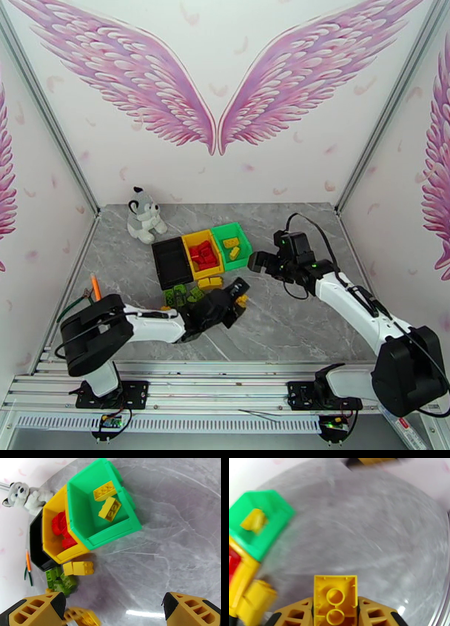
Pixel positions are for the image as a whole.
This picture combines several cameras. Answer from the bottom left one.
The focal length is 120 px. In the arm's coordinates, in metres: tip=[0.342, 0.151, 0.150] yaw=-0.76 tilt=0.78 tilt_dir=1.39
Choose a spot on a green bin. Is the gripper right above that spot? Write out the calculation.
Green bin: pixel (110, 536)
Spot straight below the gripper: (149, 577)
Error right in the picture: about -0.064 m
Error up in the picture: about 0.079 m
Picture right, in the arm's axes = (cos(yaw), sin(yaw)) = (cos(-0.76), sin(-0.76)) = (0.725, -0.689)
Picture up, in the arm's axes = (-sin(yaw), cos(yaw)) = (0.689, 0.725)
Move = error right * picture right + error up * picture up = -0.064 * (0.725, -0.689) + 0.079 * (0.689, 0.725) = (0.008, 0.101) m
Target = tip + move = (0.342, 0.151) + (0.008, 0.101) = (0.350, 0.252) m
Distance to move = sqrt(0.008^2 + 0.101^2) = 0.101 m
Lined up (within 0.02 m)? 0.101 >= 0.02, so no
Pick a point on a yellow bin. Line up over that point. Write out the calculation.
Yellow bin: pixel (47, 513)
Spot straight below the gripper: (149, 577)
Error right in the picture: about -0.267 m
Error up in the picture: about 0.171 m
Picture right, in the arm's axes = (cos(yaw), sin(yaw)) = (cos(-0.76), sin(-0.76)) = (0.725, -0.689)
Picture up, in the arm's axes = (-sin(yaw), cos(yaw)) = (0.689, 0.725)
Move = error right * picture right + error up * picture up = -0.267 * (0.725, -0.689) + 0.171 * (0.689, 0.725) = (-0.076, 0.308) m
Target = tip + move = (0.342, 0.151) + (-0.076, 0.308) = (0.266, 0.459) m
Distance to move = sqrt((-0.076)^2 + 0.308^2) = 0.317 m
Lined up already (within 0.02 m)? 0.317 >= 0.02, so no
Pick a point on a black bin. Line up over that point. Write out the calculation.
Black bin: pixel (34, 541)
Spot straight below the gripper: (149, 577)
Error right in the picture: about -0.374 m
Error up in the picture: about 0.097 m
Picture right, in the arm's axes = (cos(yaw), sin(yaw)) = (cos(-0.76), sin(-0.76)) = (0.725, -0.689)
Picture up, in the arm's axes = (-sin(yaw), cos(yaw)) = (0.689, 0.725)
Move = error right * picture right + error up * picture up = -0.374 * (0.725, -0.689) + 0.097 * (0.689, 0.725) = (-0.204, 0.328) m
Target = tip + move = (0.342, 0.151) + (-0.204, 0.328) = (0.138, 0.479) m
Distance to move = sqrt((-0.204)^2 + 0.328^2) = 0.386 m
Lined up already (within 0.02 m)? 0.386 >= 0.02, so no
